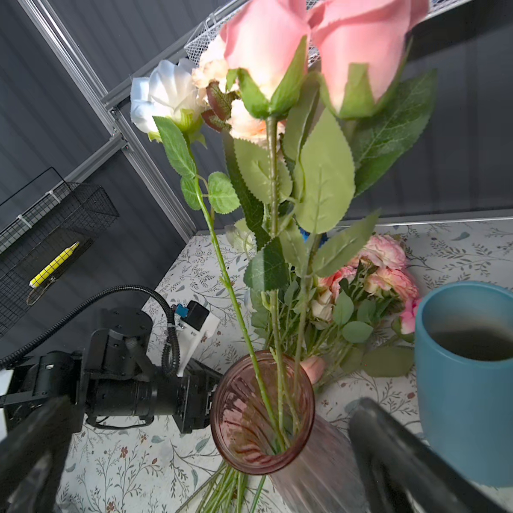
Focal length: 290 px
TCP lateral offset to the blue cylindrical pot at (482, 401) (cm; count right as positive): +19.8
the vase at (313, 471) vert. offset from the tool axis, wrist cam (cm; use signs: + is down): +20.8
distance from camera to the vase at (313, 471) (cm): 27.3
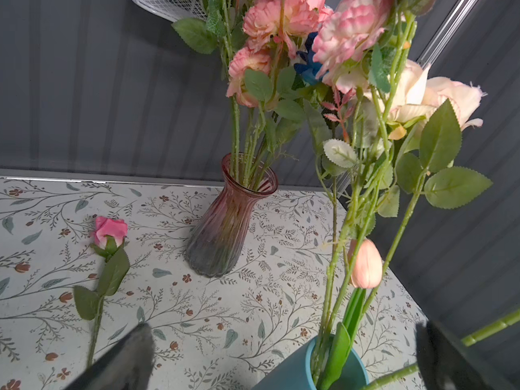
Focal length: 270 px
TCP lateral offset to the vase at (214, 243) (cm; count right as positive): -12.2
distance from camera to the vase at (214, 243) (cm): 46.8
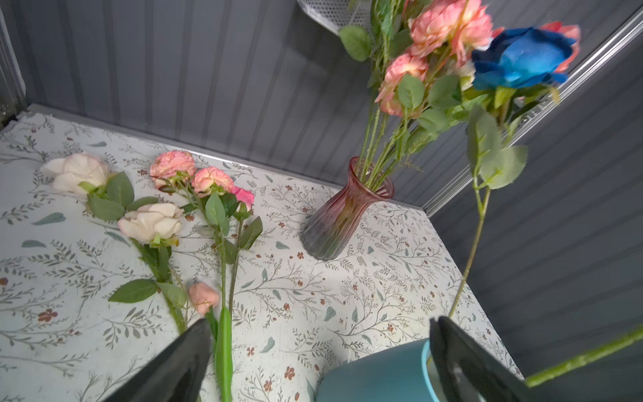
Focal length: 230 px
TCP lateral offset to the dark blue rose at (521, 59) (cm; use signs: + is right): +16.2
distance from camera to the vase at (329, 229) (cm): 45.1
